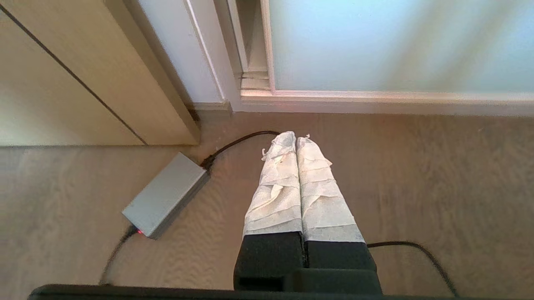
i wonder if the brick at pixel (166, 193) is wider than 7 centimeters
Yes
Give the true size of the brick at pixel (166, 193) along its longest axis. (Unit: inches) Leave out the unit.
8.2
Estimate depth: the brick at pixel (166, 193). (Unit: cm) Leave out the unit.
68.9
